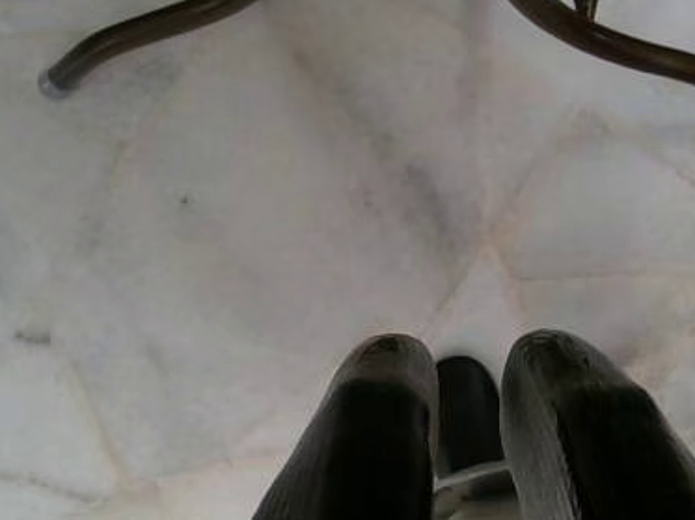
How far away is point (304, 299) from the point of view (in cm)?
67.3

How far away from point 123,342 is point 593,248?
425 mm

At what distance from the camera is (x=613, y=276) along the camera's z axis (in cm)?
64.8

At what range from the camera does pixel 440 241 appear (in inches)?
26.16

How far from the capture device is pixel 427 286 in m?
0.663

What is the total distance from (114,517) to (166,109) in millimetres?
366

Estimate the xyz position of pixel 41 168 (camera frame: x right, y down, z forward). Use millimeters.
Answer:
(-273, -81, 707)

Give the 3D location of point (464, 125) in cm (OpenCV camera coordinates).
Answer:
(10.4, -11.8, 66.7)

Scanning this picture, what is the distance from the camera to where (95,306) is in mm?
692

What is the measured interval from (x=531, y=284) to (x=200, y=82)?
34.4 cm

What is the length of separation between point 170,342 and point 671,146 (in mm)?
477

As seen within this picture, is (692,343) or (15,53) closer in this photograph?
(692,343)

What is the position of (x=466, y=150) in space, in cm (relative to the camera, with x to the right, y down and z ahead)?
(10.6, -9.7, 66.6)

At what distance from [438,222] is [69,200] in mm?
331

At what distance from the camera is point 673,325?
0.640 metres

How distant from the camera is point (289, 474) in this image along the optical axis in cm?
7.5

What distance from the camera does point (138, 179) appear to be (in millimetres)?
696

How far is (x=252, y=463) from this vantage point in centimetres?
66.6

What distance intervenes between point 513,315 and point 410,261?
10.2 cm
